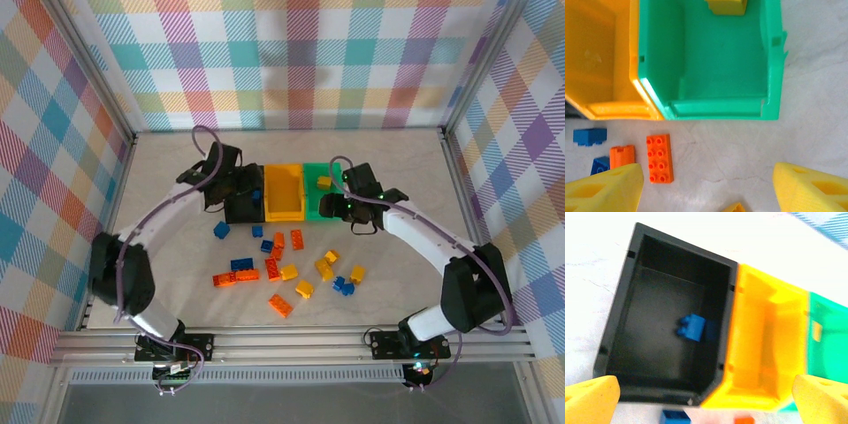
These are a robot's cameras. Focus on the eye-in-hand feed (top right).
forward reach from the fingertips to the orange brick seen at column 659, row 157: 10.6 cm.
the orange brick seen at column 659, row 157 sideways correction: Left by 6.1 cm.
